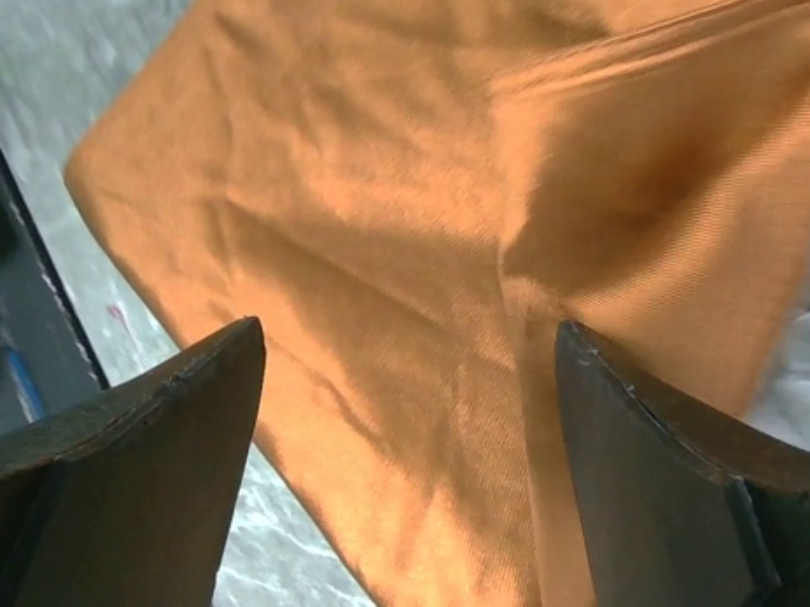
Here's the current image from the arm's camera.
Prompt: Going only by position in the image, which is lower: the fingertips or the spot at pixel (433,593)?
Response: the spot at pixel (433,593)

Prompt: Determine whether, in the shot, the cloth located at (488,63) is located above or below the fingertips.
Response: above

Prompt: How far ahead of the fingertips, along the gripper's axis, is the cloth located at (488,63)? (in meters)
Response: 0.078 m

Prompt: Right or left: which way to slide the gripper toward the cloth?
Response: right

